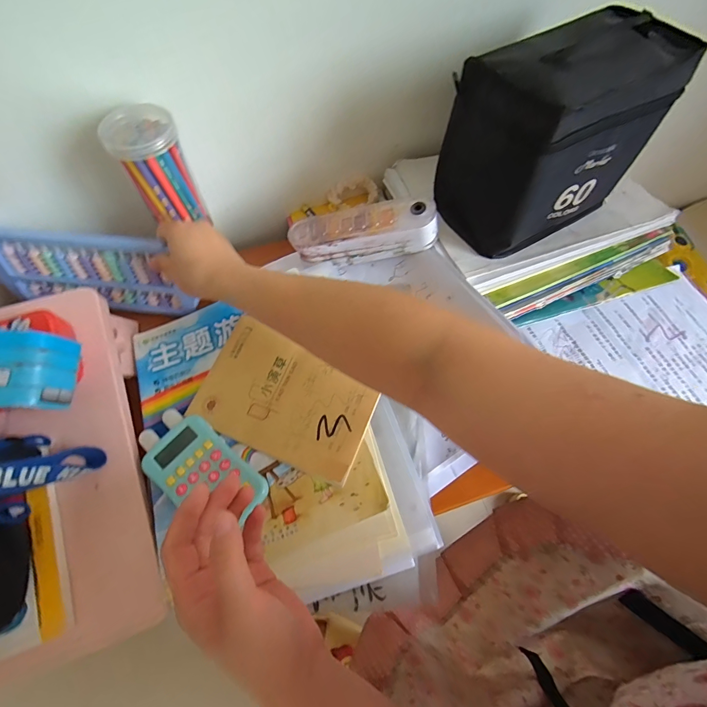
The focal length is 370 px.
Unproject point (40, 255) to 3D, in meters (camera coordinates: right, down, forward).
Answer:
(-0.364, -0.113, 0.425)

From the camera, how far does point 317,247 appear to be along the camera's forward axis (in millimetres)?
431

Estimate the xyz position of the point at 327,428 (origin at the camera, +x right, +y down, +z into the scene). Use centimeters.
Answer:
(-2.7, 7.5, 36.7)

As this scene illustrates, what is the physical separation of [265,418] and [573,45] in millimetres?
443

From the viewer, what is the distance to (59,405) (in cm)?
30.7

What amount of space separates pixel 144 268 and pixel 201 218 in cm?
8.7

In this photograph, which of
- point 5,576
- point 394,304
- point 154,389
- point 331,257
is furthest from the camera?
point 331,257

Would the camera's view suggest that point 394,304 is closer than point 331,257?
Yes

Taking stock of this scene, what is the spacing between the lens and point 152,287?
442mm

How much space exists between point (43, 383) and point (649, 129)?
60.0 cm

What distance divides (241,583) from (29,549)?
0.248 metres

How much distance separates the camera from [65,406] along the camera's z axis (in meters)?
0.313

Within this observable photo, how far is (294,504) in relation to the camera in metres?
0.342

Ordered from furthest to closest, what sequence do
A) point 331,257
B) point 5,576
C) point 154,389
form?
point 331,257, point 154,389, point 5,576

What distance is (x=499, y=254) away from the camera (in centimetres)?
42.4

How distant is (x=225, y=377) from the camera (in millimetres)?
401

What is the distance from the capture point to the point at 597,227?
0.447 meters

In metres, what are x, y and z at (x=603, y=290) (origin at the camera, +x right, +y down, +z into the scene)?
(0.300, -0.075, 0.447)

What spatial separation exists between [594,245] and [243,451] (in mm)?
464

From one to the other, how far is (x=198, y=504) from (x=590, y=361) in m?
0.419

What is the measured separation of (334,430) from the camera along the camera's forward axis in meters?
0.366

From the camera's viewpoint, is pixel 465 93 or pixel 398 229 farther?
pixel 398 229

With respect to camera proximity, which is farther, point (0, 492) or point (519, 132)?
point (519, 132)
